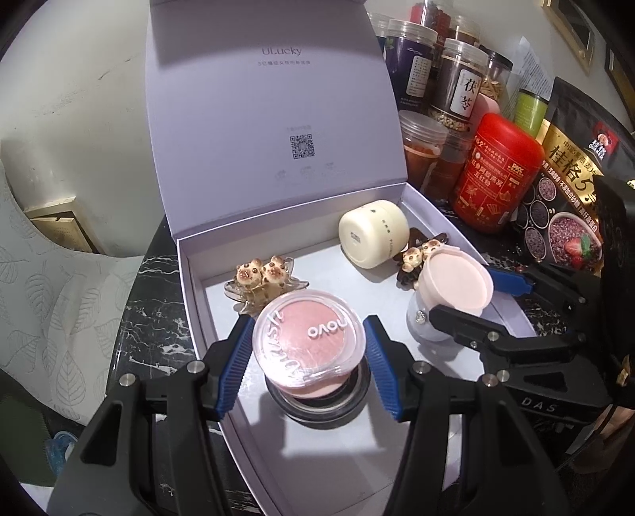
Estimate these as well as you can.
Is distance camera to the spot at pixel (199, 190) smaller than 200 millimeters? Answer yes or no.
yes

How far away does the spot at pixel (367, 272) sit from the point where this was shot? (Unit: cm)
22.1 centimeters

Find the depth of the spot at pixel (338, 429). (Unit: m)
0.135 meters

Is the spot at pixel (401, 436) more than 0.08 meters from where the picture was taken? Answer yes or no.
yes

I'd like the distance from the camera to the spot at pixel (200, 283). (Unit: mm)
197 millimeters

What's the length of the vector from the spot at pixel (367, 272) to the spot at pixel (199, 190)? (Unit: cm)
15.9 centimeters

